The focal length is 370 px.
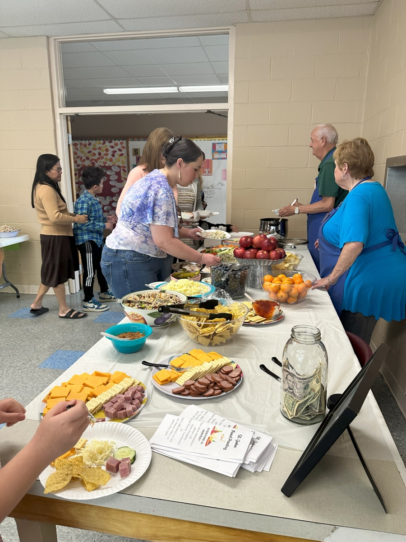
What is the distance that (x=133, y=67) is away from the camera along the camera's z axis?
4793 mm

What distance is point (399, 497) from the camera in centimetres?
71

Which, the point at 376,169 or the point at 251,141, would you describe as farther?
the point at 251,141

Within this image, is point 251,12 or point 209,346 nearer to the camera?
point 209,346

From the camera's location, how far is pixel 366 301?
213 centimetres

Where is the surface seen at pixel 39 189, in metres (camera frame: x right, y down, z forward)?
(-1.59, -0.79, 3.61)

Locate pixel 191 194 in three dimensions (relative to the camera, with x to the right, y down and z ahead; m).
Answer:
(-0.11, -0.74, 3.65)

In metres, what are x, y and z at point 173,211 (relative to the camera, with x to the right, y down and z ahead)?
(-0.14, -0.29, 1.85)

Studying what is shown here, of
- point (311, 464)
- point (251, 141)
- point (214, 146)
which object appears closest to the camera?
point (311, 464)

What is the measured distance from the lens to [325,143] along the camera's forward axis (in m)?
3.28

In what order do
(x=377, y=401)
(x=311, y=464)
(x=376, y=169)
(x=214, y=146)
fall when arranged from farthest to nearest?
(x=214, y=146) > (x=376, y=169) > (x=377, y=401) > (x=311, y=464)

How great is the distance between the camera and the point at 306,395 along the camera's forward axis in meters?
0.89

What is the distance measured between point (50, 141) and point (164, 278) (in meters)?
3.03

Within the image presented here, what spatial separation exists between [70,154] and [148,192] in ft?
10.6

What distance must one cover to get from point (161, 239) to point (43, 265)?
2.41m

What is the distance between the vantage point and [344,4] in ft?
11.0

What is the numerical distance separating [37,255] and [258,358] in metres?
4.17

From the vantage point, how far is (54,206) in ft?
11.9

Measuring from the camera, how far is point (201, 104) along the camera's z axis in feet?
13.1

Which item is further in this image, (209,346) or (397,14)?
(397,14)

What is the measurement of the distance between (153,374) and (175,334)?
1.06 feet

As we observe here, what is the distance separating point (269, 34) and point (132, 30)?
1.46 meters

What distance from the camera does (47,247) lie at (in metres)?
3.81
